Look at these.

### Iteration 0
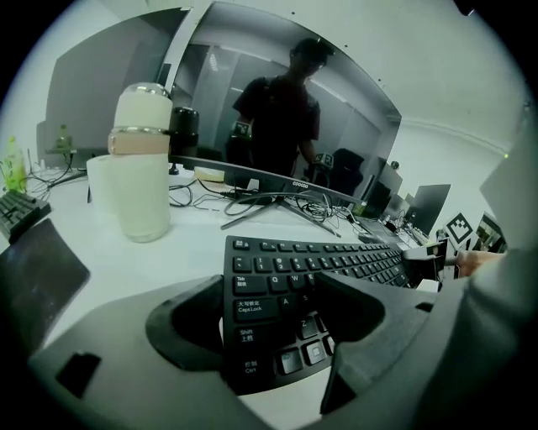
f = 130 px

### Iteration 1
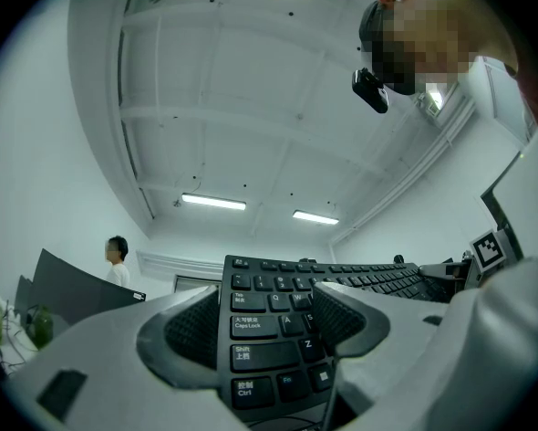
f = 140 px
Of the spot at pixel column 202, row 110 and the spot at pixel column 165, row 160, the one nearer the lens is the spot at pixel column 202, row 110.
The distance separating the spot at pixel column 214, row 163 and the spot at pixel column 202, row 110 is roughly 39.9 inches.
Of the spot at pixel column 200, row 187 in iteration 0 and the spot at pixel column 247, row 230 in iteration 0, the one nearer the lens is the spot at pixel column 247, row 230 in iteration 0.
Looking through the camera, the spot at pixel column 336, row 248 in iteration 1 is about 166.2 inches away.
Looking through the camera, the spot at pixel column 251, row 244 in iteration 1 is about 143.8 inches away.
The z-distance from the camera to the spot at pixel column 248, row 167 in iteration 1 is 103.1 inches.
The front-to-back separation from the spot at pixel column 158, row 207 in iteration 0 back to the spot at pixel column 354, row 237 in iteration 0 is 9.4 inches.
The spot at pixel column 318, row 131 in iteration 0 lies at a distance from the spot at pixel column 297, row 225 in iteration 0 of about 9.5 inches.
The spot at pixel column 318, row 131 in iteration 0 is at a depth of 9.8 inches.
